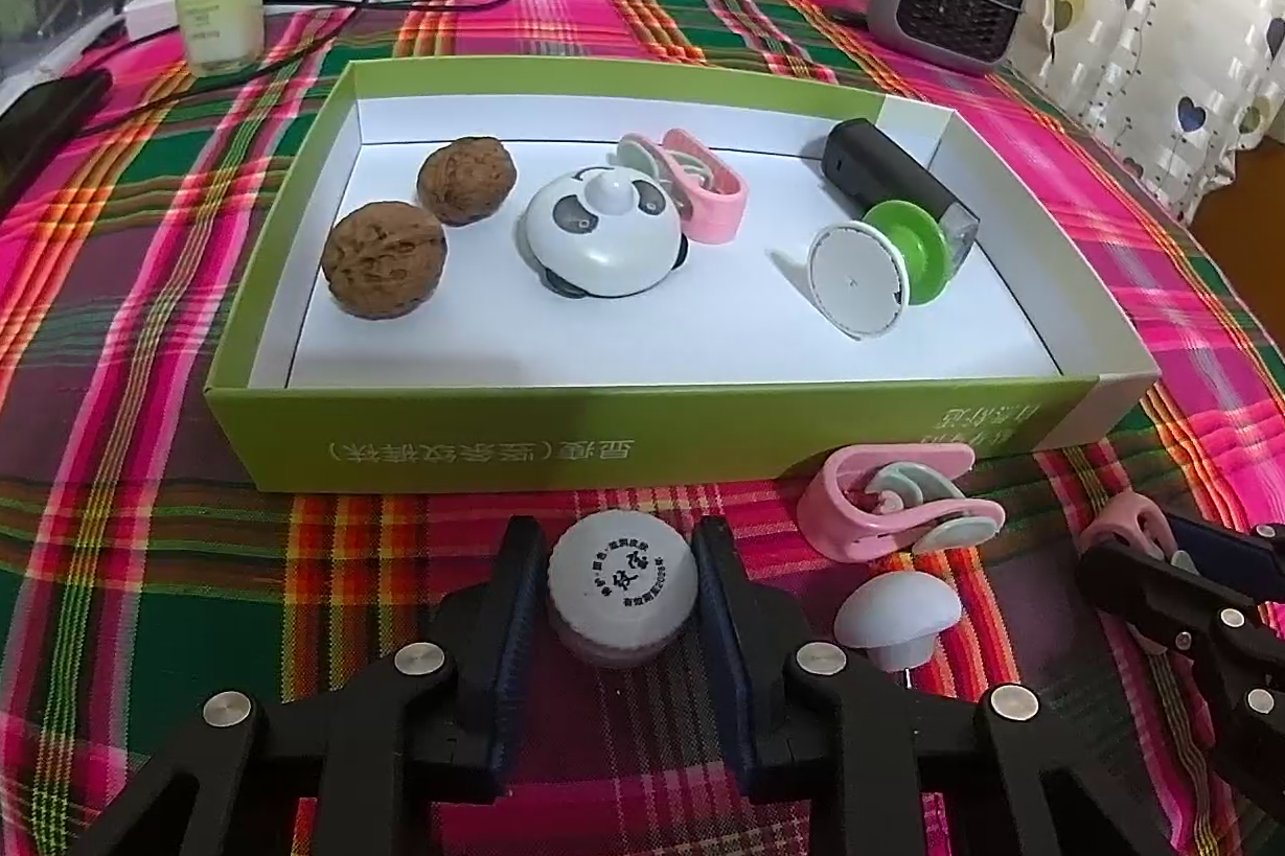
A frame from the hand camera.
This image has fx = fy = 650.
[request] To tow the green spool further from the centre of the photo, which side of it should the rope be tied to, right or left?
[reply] right
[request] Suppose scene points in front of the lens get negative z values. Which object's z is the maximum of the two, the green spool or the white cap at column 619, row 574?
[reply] the white cap
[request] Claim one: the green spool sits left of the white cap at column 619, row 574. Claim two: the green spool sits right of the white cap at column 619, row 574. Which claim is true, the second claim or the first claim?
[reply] the second claim
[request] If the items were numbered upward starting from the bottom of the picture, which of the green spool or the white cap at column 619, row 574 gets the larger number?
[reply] the green spool
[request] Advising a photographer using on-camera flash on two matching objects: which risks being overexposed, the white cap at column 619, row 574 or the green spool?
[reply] the white cap
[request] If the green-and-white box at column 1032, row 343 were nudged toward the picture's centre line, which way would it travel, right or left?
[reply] left
